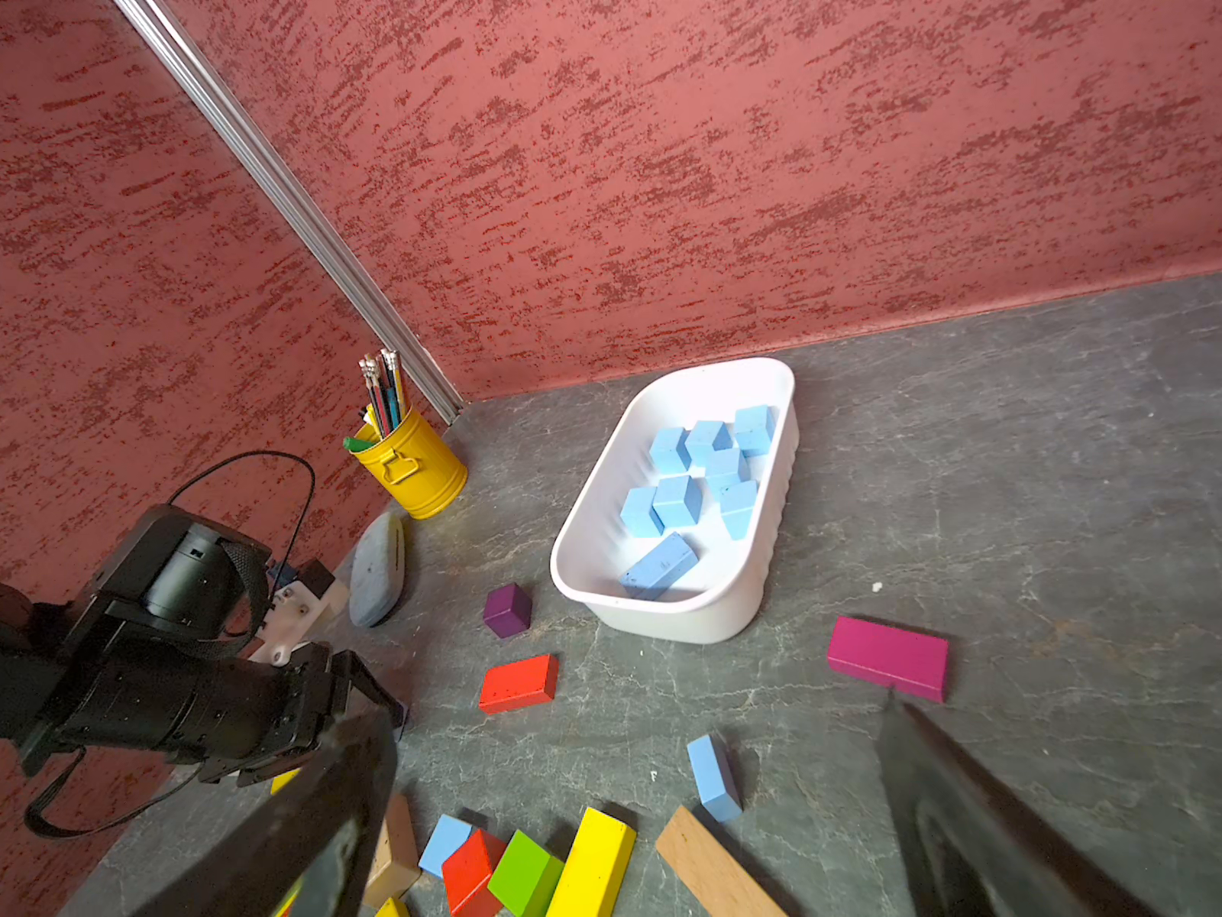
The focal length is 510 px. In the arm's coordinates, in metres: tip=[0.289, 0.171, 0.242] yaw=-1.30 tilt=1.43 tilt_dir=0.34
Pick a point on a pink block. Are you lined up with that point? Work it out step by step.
Pink block: at (881, 654)
Going straight down, the gripper lands: below the picture
Offset right in the picture ≈ 0.053 m
Offset up in the picture ≈ 0.131 m
Picture right, in the arm's axes = (cos(yaw), sin(yaw)) = (cos(-1.30), sin(-1.30)) = (0.267, -0.964)
Picture up, in the arm's axes = (-sin(yaw), cos(yaw)) = (0.964, 0.267)
Move = offset right * picture right + offset up * picture up = 0.053 * (0.267, -0.964) + 0.131 * (0.964, 0.267) = (0.140, -0.016) m
New position = tip + move = (0.289, 0.171) + (0.140, -0.016) = (0.429, 0.155) m
Length of the move = sqrt(0.140^2 + (-0.016)^2) = 0.141 m
Lined up (within 0.02 m)? 0.141 >= 0.02, so no
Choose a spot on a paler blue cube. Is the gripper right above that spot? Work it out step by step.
Paler blue cube: at (754, 418)
Going straight down, the gripper lands: below the picture
Offset right in the picture ≈ 0.030 m
Offset up in the picture ≈ 0.347 m
Picture right, in the arm's axes = (cos(yaw), sin(yaw)) = (cos(-1.30), sin(-1.30)) = (0.267, -0.964)
Picture up, in the arm's axes = (-sin(yaw), cos(yaw)) = (0.964, 0.267)
Move = offset right * picture right + offset up * picture up = 0.030 * (0.267, -0.964) + 0.347 * (0.964, 0.267) = (0.343, 0.064) m
New position = tip + move = (0.289, 0.171) + (0.343, 0.064) = (0.632, 0.235) m
Length of the move = sqrt(0.343^2 + 0.064^2) = 0.349 m
Lined up (within 0.02 m)? 0.349 >= 0.02, so no
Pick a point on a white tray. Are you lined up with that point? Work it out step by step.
White tray: at (703, 609)
Going straight down, the gripper lands: below the picture
Offset right in the picture ≈ -0.037 m
Offset up in the picture ≈ 0.164 m
Picture right, in the arm's axes = (cos(yaw), sin(yaw)) = (cos(-1.30), sin(-1.30)) = (0.267, -0.964)
Picture up, in the arm's axes = (-sin(yaw), cos(yaw)) = (0.964, 0.267)
Move = offset right * picture right + offset up * picture up = -0.037 * (0.267, -0.964) + 0.164 * (0.964, 0.267) = (0.148, 0.079) m
New position = tip + move = (0.289, 0.171) + (0.148, 0.079) = (0.437, 0.250) m
Length of the move = sqrt(0.148^2 + 0.079^2) = 0.168 m
Lined up (within 0.02 m)? 0.168 >= 0.02, so no
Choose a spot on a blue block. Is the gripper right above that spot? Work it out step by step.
Blue block: at (709, 756)
Going straight down, the gripper lands: below the picture
Offset right in the picture ≈ -0.052 m
Offset up in the picture ≈ 0.093 m
Picture right, in the arm's axes = (cos(yaw), sin(yaw)) = (cos(-1.30), sin(-1.30)) = (0.267, -0.964)
Picture up, in the arm's axes = (-sin(yaw), cos(yaw)) = (0.964, 0.267)
Move = offset right * picture right + offset up * picture up = -0.052 * (0.267, -0.964) + 0.093 * (0.964, 0.267) = (0.076, 0.075) m
New position = tip + move = (0.289, 0.171) + (0.076, 0.075) = (0.365, 0.246) m
Length of the move = sqrt(0.076^2 + 0.075^2) = 0.107 m
Lined up (within 0.02 m)? 0.107 >= 0.02, so no
